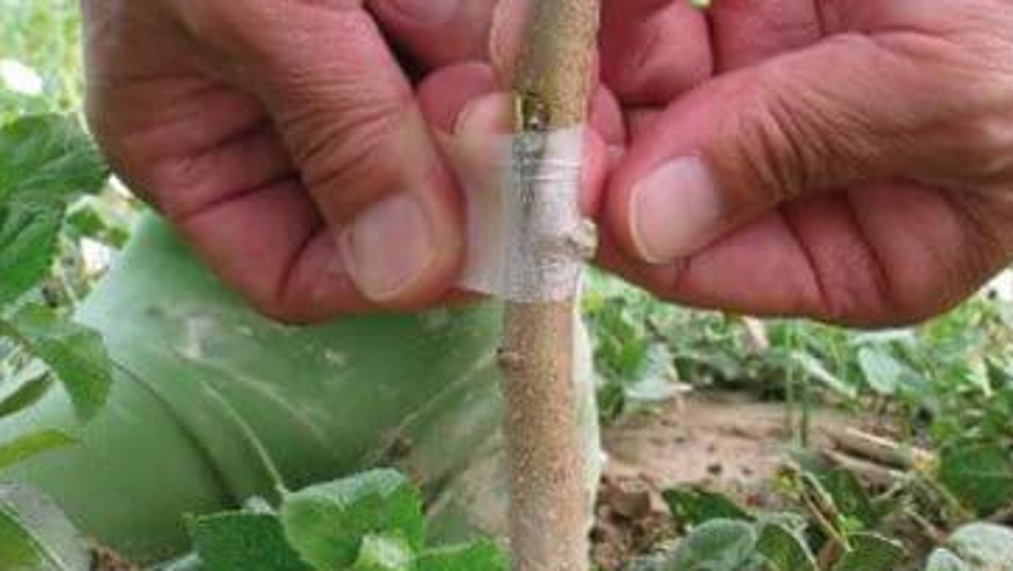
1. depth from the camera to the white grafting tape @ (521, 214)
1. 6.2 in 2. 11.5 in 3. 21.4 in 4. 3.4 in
3. 21.4 in
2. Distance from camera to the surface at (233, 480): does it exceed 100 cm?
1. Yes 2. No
2. No
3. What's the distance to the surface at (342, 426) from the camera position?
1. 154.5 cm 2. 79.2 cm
2. 79.2 cm
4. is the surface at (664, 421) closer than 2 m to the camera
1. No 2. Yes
2. Yes
